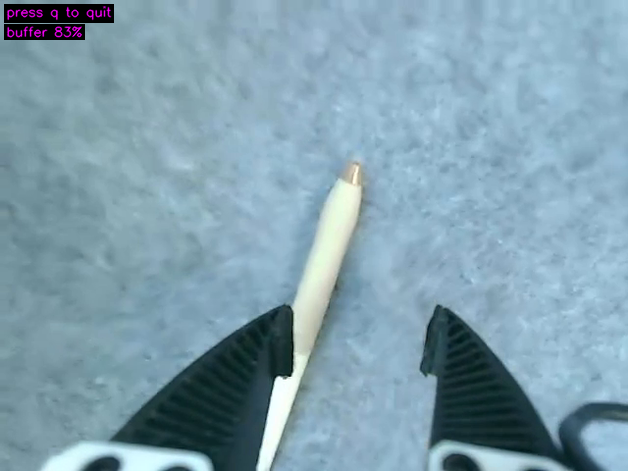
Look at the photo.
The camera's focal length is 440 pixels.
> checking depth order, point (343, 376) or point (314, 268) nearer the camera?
Point (314, 268).
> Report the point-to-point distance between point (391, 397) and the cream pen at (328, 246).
72 mm.
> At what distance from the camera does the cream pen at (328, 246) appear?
142 mm.
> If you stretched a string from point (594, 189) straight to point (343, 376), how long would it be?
108 mm.
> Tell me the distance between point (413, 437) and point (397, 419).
11 mm.
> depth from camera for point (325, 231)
141 mm.
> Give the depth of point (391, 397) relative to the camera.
174 mm.
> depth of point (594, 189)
141 mm.
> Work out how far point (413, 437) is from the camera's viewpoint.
181 mm.
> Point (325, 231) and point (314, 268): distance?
14 mm.
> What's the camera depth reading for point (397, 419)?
177 mm.
